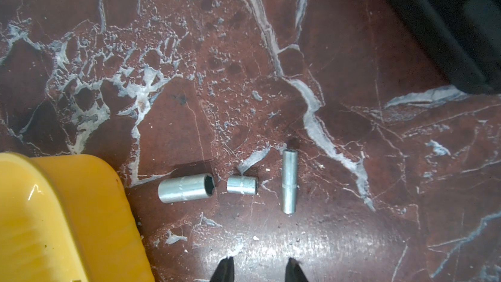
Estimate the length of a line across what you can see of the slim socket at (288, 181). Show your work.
Actual span ≈ 4.8 cm
Opposite edges: (288, 214), (290, 149)
Span in pixels = √((290 − 288)² + (214 − 149)²) = 65 px
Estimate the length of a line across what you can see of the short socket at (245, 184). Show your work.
Actual span ≈ 2.6 cm
Opposite edges: (226, 183), (257, 186)
Span in pixels = √((257 − 226)² + (186 − 183)²) = 31 px
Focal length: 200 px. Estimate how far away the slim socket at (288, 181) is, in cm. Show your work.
Depth = focal length × actual span ÷ span in pixels = 200 × 4.8 ÷ 65 = 14.8 cm
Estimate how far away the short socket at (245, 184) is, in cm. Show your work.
Depth = focal length × actual span ÷ span in pixels = 200 × 2.6 ÷ 31 = 16.8 cm
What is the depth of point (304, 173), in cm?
16.6
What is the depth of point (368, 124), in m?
0.150
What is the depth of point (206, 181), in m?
0.174
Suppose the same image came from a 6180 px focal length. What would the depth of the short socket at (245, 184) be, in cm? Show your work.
Depth = focal length × actual span ÷ span in pixels = 6180 × 2.6 ÷ 31 = 518.3 cm
